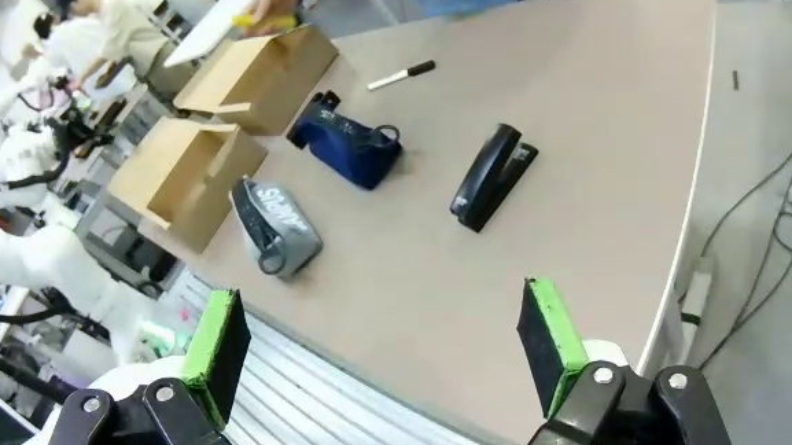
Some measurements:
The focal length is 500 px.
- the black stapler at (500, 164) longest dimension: 11.3 cm.
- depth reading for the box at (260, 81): 95.5 cm.
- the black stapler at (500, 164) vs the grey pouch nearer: The black stapler.
